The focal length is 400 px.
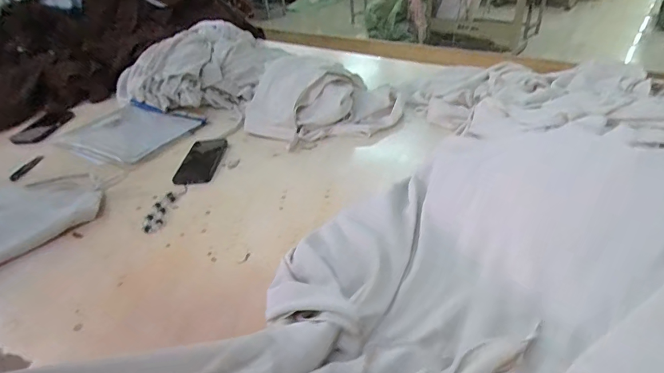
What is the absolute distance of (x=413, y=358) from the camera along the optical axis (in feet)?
1.397

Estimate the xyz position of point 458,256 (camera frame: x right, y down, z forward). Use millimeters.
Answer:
(168, 92, 527)

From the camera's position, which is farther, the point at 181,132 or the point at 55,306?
the point at 181,132

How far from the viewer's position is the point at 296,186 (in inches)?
28.60

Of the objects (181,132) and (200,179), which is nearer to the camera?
(200,179)

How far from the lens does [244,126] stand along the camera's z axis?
90.3 cm

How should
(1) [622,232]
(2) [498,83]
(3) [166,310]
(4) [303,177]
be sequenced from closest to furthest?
(1) [622,232], (3) [166,310], (4) [303,177], (2) [498,83]

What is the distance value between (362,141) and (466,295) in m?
0.448

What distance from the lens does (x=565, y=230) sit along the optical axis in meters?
0.479

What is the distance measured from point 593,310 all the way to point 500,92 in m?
0.530

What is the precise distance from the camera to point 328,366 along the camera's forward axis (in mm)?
407

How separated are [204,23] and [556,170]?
94.5 cm

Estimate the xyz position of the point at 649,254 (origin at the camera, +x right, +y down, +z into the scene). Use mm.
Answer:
(335, 72, 418)

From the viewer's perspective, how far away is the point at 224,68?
101.0cm

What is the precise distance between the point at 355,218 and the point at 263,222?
15.3cm

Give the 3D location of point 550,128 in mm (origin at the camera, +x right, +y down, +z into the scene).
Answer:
(343, -91, 621)

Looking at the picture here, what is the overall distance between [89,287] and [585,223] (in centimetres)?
67.5

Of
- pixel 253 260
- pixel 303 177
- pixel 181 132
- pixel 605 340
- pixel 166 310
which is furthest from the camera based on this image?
pixel 181 132

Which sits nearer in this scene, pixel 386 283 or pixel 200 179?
pixel 386 283

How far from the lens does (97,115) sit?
42.63 inches

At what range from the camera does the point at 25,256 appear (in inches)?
25.23

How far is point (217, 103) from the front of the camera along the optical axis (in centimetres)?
104.7

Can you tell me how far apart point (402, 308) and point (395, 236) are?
4.68 inches
